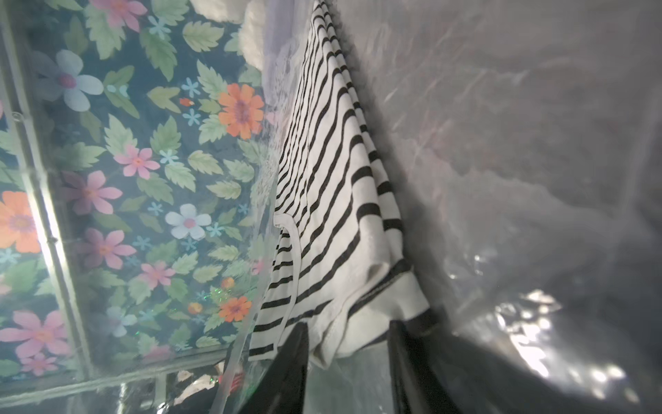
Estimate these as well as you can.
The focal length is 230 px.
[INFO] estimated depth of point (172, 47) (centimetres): 43
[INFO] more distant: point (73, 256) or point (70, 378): point (70, 378)
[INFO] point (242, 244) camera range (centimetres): 62
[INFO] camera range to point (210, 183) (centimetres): 54
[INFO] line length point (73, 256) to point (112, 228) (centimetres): 8
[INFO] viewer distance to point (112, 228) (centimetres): 50
